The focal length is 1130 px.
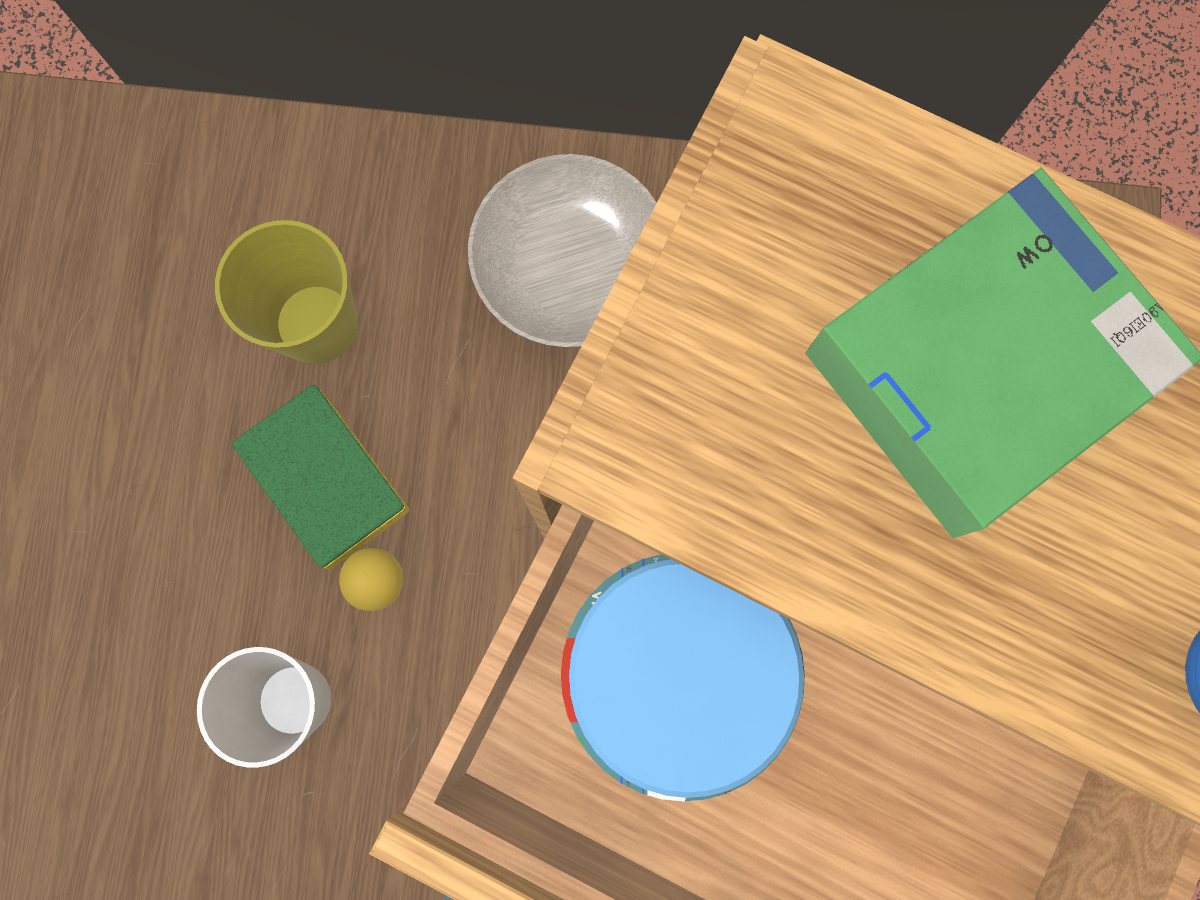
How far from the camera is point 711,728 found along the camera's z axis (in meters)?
0.38

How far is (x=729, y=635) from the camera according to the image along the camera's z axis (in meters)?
0.39

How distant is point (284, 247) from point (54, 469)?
0.767 feet

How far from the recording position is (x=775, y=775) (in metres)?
0.50

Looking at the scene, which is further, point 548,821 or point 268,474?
point 268,474

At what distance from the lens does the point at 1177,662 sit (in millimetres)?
375

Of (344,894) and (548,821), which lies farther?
(344,894)

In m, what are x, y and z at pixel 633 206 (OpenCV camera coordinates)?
(0.024, -0.176, 0.820)

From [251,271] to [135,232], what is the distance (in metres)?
0.13

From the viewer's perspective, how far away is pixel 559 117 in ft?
4.40

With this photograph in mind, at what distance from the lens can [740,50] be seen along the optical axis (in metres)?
0.41

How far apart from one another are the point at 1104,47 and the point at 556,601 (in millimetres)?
1625

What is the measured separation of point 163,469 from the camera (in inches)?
31.69

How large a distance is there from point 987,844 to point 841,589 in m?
0.19

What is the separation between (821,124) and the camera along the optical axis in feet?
1.34

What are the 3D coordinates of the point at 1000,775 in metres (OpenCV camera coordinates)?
(0.175, 0.142, 0.496)
